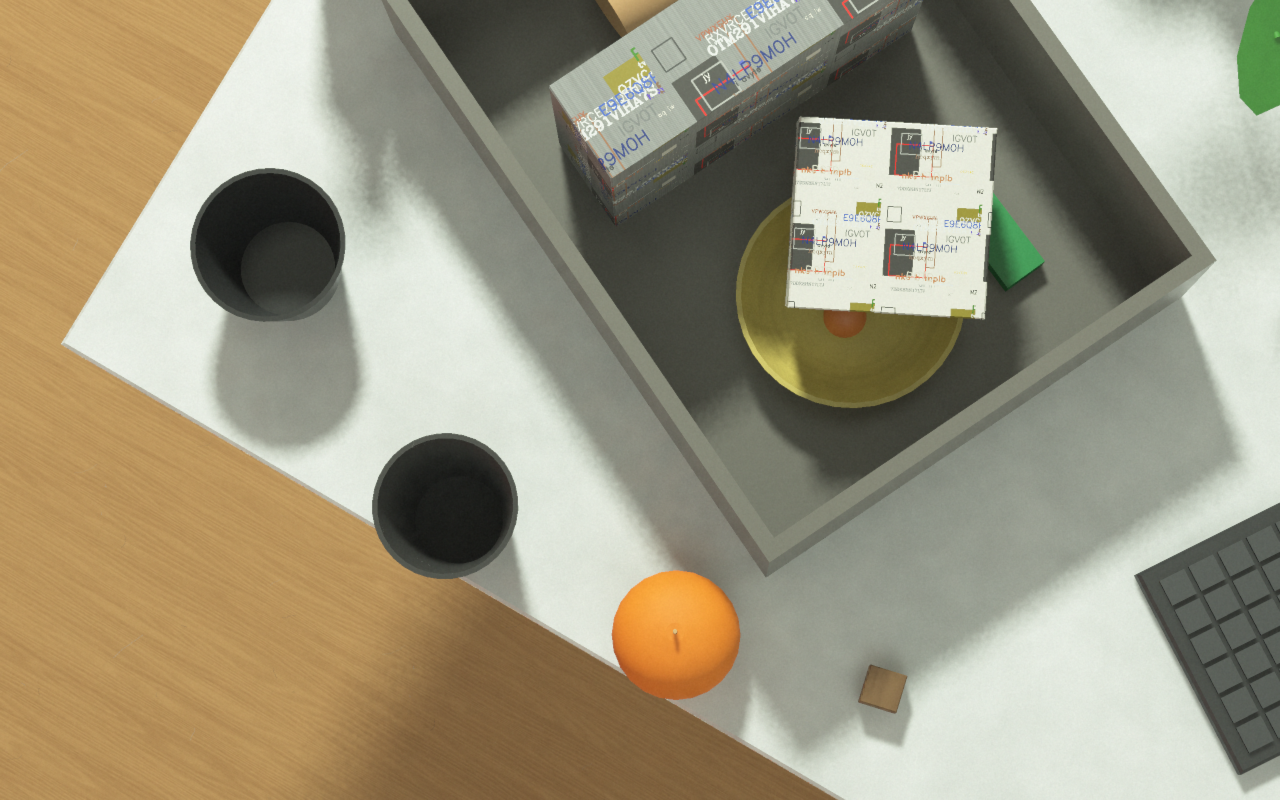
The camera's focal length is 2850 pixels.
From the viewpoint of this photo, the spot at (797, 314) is 1.7 metres away.
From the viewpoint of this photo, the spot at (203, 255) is 1.7 metres away.
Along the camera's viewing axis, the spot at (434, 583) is 2.3 metres out.
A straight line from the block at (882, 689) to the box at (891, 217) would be 0.3 metres long.
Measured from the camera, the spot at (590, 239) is 1.7 metres away.
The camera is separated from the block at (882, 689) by 1.7 metres.
